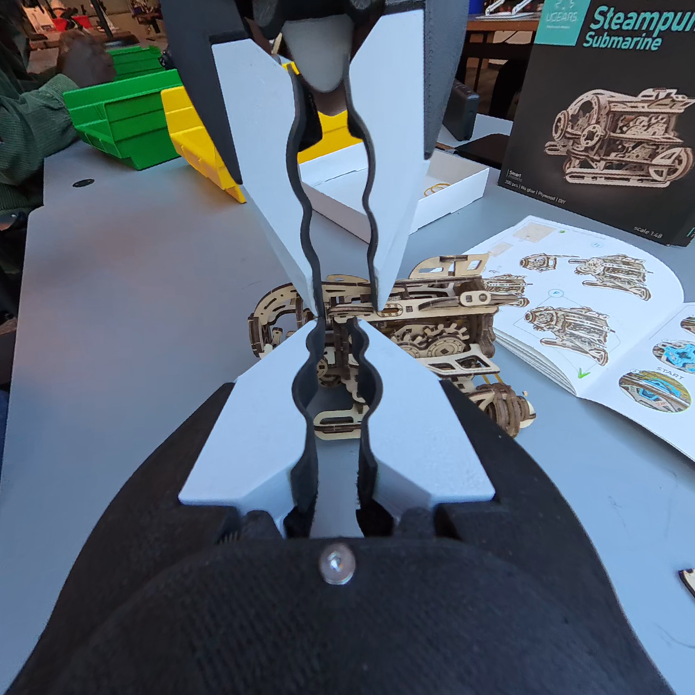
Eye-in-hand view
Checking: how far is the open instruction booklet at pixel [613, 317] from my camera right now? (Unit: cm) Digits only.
22.5
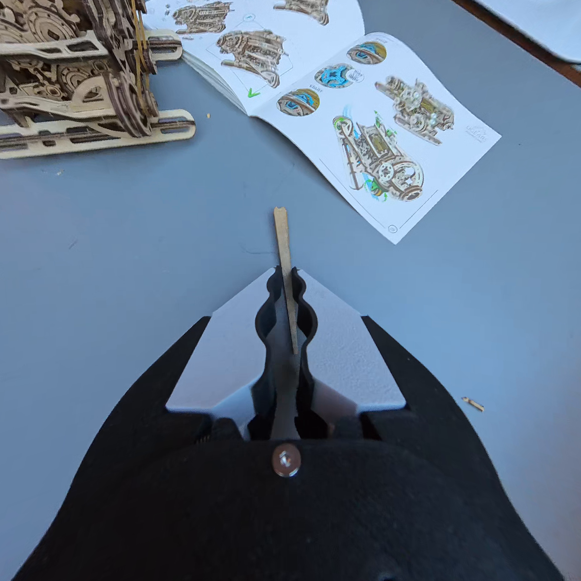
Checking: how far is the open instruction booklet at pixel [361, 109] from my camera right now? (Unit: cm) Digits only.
18.8
